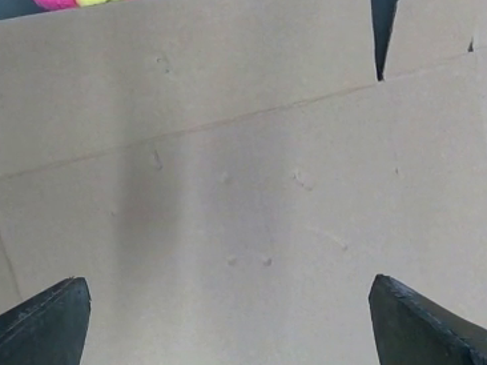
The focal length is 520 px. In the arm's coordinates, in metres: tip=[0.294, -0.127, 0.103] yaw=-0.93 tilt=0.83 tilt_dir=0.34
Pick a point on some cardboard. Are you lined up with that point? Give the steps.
Cardboard: at (200, 149)
Spot straight below the gripper: (170, 249)
Offset right in the image ≈ 0.014 m
Offset up in the image ≈ 0.044 m
Image right, in the arm's axes = (cos(yaw), sin(yaw)) = (cos(-0.93), sin(-0.93)) = (0.598, -0.802)
Image up, in the arm's axes = (-sin(yaw), cos(yaw)) = (0.802, 0.598)
Move = offset right * image right + offset up * image up = 0.014 * (0.598, -0.802) + 0.044 * (0.802, 0.598) = (0.044, 0.015) m
Target = tip + move = (0.294, -0.127) + (0.044, 0.015) = (0.338, -0.112) m
Length of the move = sqrt(0.044^2 + 0.015^2) = 0.046 m
Lined up (within 0.02 m)? 0.046 >= 0.02, so no
